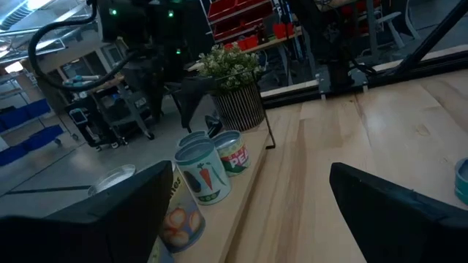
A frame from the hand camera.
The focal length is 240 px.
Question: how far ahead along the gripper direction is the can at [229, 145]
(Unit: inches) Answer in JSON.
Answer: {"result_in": 10.5}

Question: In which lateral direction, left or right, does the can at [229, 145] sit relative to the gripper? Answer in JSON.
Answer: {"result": "left"}

